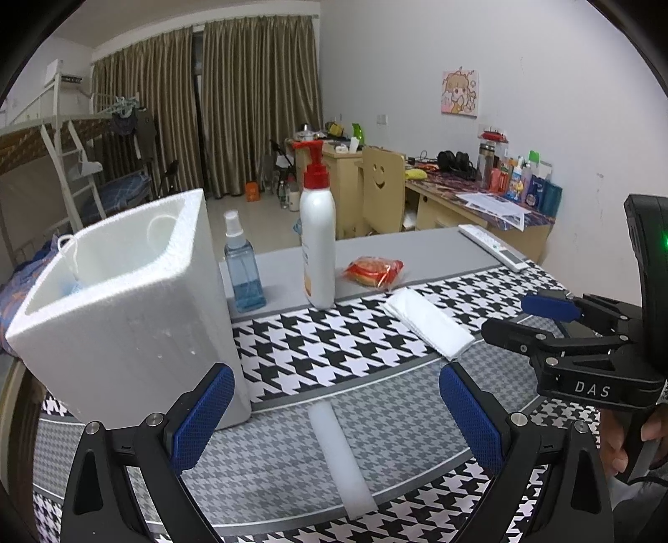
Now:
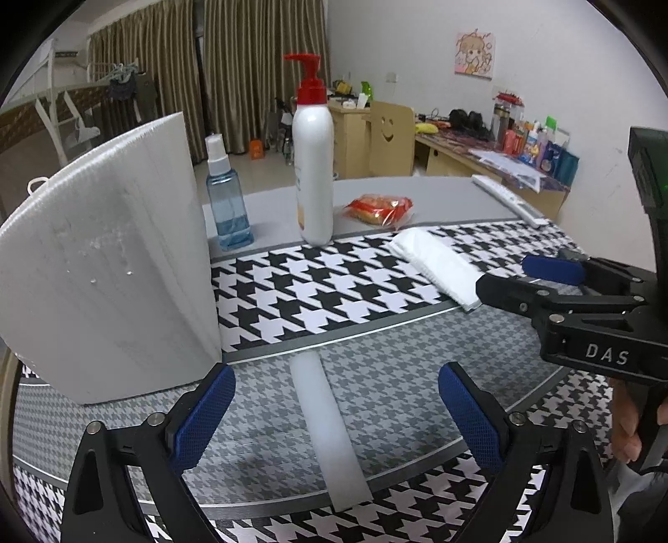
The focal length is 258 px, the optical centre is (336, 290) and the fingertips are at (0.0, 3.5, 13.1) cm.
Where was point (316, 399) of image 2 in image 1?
[330, 437]
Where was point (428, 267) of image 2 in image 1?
[416, 325]
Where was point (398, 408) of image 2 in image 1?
[394, 441]
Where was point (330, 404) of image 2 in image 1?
[342, 441]
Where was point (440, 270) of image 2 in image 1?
[426, 327]
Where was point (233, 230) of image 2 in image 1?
[248, 294]
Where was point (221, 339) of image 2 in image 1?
[248, 392]
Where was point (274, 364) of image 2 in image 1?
[295, 412]
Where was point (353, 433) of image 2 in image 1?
[360, 461]
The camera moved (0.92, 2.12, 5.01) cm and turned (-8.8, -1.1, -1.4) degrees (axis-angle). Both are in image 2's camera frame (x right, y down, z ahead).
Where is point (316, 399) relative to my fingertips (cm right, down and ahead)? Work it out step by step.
Same point in image 1: (330, 437)
Lens distortion: noticeable, but triangulation still works here
Without the rotation = (330, 437) rotated by (8.8, 1.1, 1.4) degrees = (332, 388)
Parallax in x = 332 - 316 = 16 px
Pixels from centre = 332 - 336 = -4 px
Depth = (focal length * move right - pixels from centre * move ahead) / parallax = (258 * 0.92 - (-4) * 5.01) / 16 = (237.36 - (-20.04)) / 16 = 257.4 / 16 = 16.1 cm
Right of the camera ≈ -1.3 cm
Down from the camera ≈ 7.2 cm
Offset = (right, down, depth) - fingertips = (-1.3, 7.2, 16.1) - (0.0, 3.5, 13.1) = (-1.3, 3.7, 3.0) cm
Would closing now pinch that exact spot? no
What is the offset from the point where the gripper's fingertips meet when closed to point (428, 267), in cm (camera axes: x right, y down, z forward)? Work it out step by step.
Same point in image 1: (416, 325)
Lens distortion: too large to triangulate
Depth ≈ 23.6 cm
Right of the camera ≈ 8.9 cm
Down from the camera ≈ -2.2 cm
Offset = (right, down, depth) - fingertips = (8.9, -2.2, 23.6) - (0.0, 3.5, 13.1) = (8.9, -5.7, 10.5) cm
Would closing now pinch that exact spot? no
